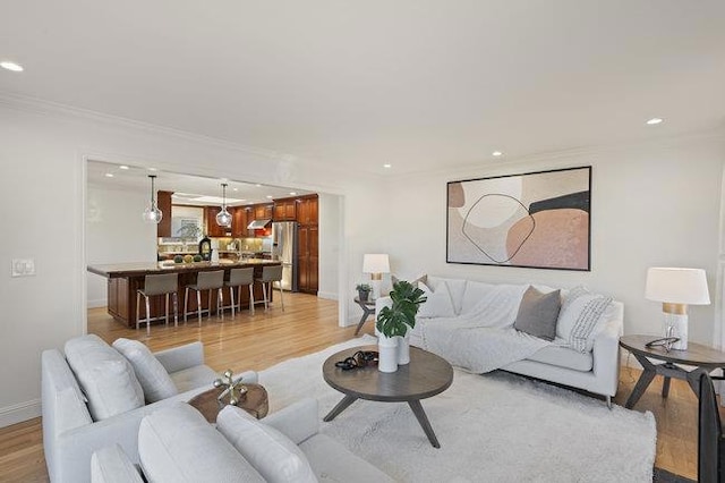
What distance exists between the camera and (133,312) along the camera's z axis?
5.37 m

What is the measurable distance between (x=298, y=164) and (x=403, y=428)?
11.2ft

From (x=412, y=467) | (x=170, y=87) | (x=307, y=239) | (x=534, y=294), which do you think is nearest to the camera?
(x=412, y=467)

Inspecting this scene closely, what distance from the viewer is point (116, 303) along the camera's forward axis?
5.82m

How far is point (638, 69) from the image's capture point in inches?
87.7

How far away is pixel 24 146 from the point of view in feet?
9.11

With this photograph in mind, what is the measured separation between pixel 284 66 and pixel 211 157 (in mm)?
2025

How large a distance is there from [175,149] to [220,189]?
166 inches

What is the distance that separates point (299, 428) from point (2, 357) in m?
2.66

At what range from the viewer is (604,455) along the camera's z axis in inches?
90.4

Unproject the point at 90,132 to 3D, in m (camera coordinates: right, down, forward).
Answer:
(-2.37, -0.95, 3.09)

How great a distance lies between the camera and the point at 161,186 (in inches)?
281

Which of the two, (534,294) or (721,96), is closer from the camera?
(721,96)

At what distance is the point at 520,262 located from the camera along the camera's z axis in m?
4.58

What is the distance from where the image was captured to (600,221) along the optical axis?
159 inches

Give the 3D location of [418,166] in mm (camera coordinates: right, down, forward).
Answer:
(818, -1099, 5172)

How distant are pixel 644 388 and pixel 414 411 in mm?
2003

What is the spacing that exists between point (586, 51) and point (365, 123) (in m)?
1.78

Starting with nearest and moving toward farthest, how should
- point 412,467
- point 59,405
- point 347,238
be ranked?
point 59,405, point 412,467, point 347,238

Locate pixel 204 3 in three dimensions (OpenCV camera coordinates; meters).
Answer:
(-0.73, -1.09, 1.63)

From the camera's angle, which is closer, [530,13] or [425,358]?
[530,13]

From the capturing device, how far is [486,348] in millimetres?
3537
